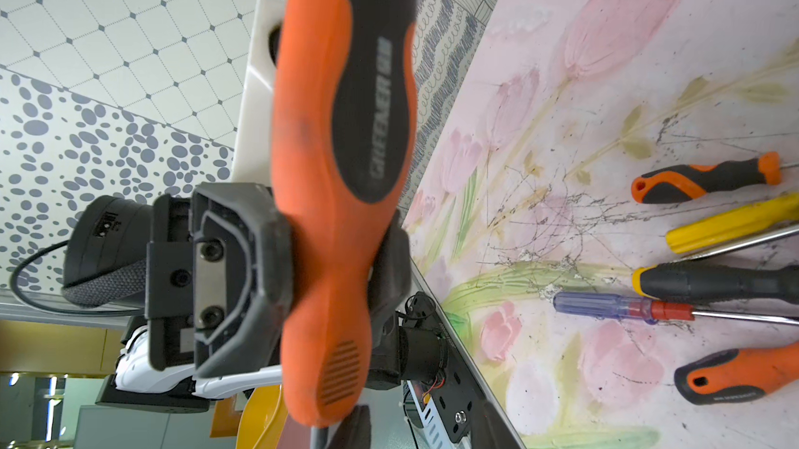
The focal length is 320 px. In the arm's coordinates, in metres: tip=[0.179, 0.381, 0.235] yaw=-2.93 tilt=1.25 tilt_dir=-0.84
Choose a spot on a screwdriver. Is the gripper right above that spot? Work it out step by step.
Screwdriver: pixel (340, 157)
Where the gripper would land: (417, 419)
Offset right in the image: about 0.040 m, after correcting for the viewing angle (in raw pixels, the point is left of the landing spot)
Offset up in the image: about 0.043 m
Image right, in the arm's axes = (cos(yaw), sin(yaw)) = (cos(-2.93), sin(-2.93)) = (-0.978, -0.210)
Image up, in the arm's axes = (-sin(yaw), cos(yaw)) = (0.210, -0.978)
Move = offset right * image right + offset up * image up = 0.040 * (-0.978, -0.210) + 0.043 * (0.210, -0.978) = (-0.030, -0.050) m
Goal = tip + move = (0.179, 0.381) + (-0.030, -0.050) = (0.149, 0.331) m
Length of the move = sqrt((-0.030)^2 + (-0.050)^2) = 0.058 m
Lined up (within 0.02 m)? 0.058 >= 0.02, so no
